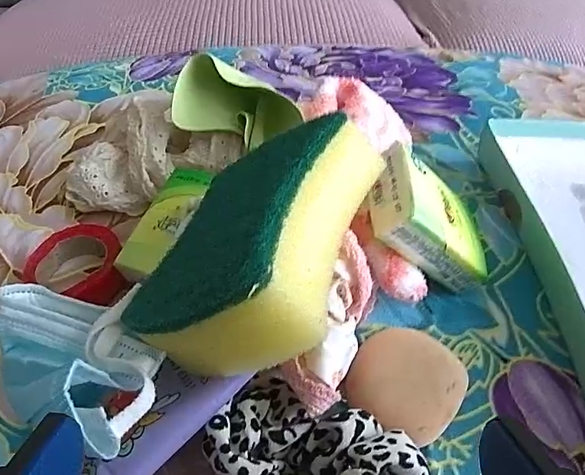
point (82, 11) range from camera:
22.1 in
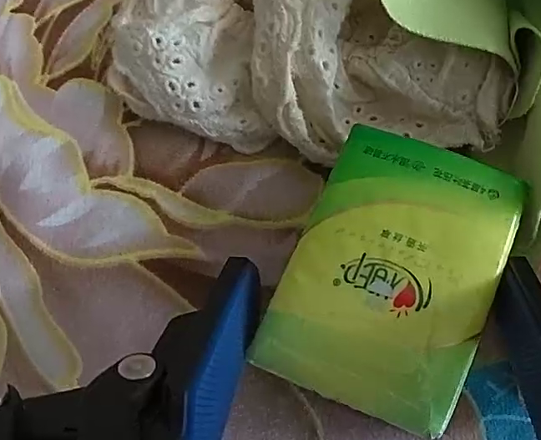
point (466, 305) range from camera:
4.2 in
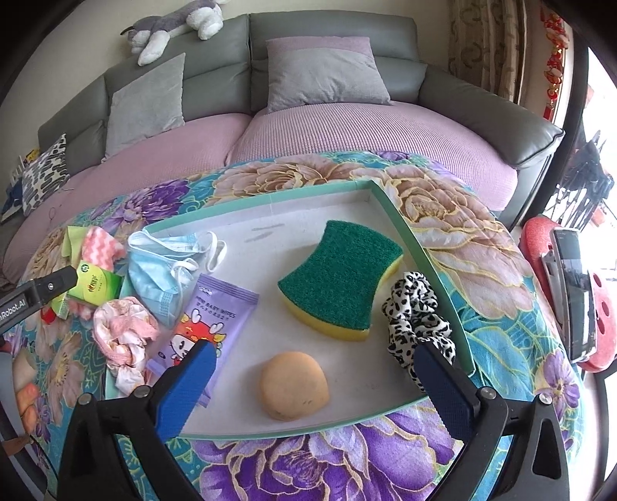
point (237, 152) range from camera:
18.6 in
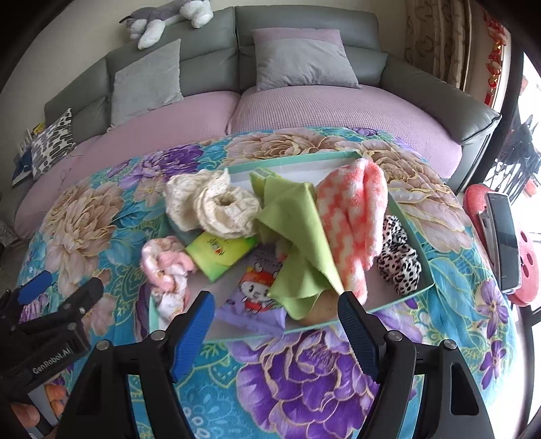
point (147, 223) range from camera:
10.9 in
